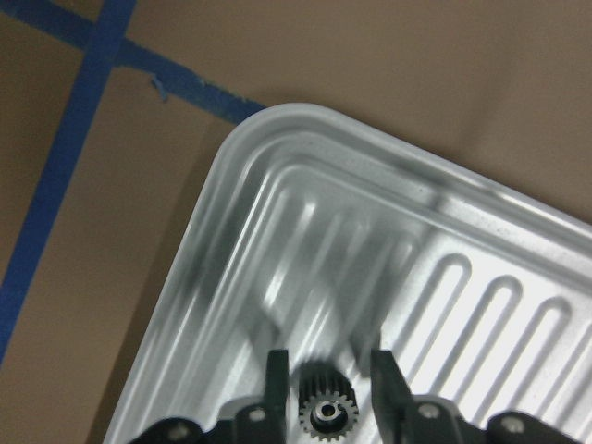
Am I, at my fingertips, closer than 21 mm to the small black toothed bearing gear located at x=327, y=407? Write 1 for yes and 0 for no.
1
